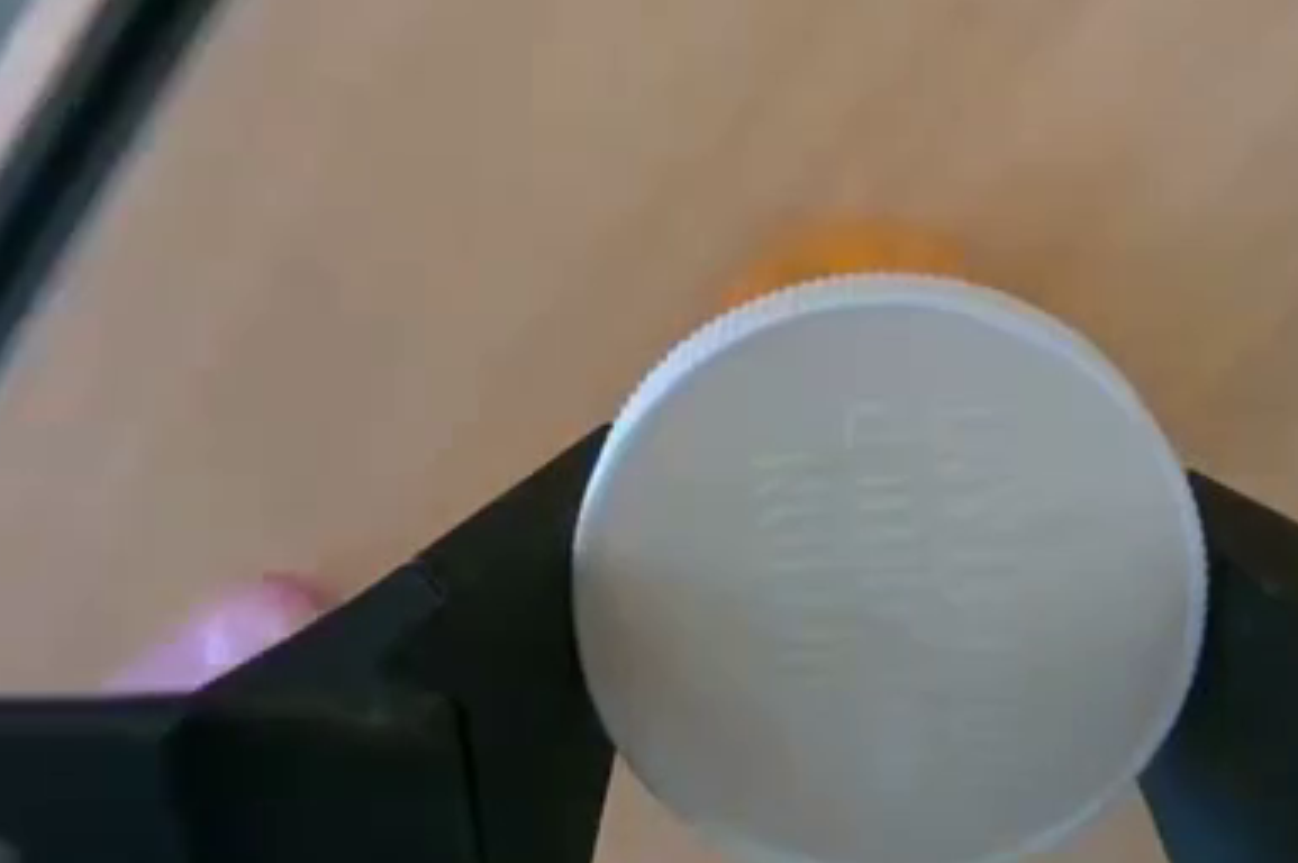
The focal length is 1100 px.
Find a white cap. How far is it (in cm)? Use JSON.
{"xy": [891, 578], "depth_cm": 7.2}
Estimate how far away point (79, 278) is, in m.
0.157
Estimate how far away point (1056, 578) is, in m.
0.071
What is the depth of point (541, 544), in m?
0.078
